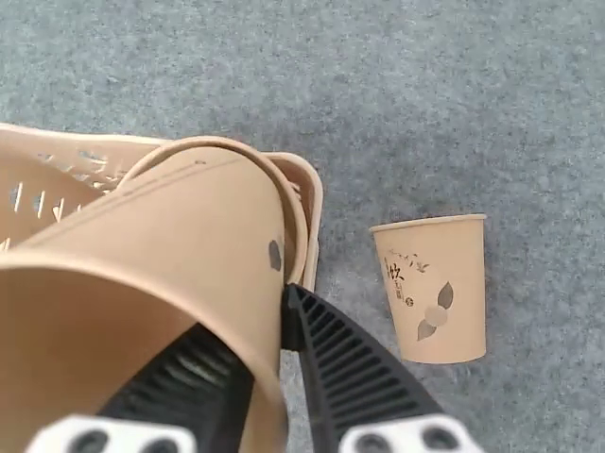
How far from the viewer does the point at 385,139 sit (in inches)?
13.27

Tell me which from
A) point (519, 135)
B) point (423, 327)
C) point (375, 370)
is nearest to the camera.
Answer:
point (375, 370)

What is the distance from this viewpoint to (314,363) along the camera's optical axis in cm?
9.9

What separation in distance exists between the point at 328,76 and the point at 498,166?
15.0 cm

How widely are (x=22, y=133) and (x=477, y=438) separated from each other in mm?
326

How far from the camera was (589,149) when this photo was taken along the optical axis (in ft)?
1.06

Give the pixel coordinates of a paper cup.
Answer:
[169, 256]

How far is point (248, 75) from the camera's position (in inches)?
14.03

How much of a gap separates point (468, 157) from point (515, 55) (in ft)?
0.31

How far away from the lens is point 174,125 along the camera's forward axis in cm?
35.3

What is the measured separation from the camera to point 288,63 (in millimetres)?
356

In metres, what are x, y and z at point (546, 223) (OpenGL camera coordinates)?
(0.181, 0.000, -0.315)

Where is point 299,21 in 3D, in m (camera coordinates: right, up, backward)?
(0.001, 0.170, -0.362)

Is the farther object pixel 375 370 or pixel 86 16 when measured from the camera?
pixel 86 16

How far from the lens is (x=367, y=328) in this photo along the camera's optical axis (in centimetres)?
31.2

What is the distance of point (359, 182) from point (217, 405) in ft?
0.86

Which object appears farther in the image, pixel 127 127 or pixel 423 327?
pixel 127 127

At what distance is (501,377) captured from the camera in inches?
11.70
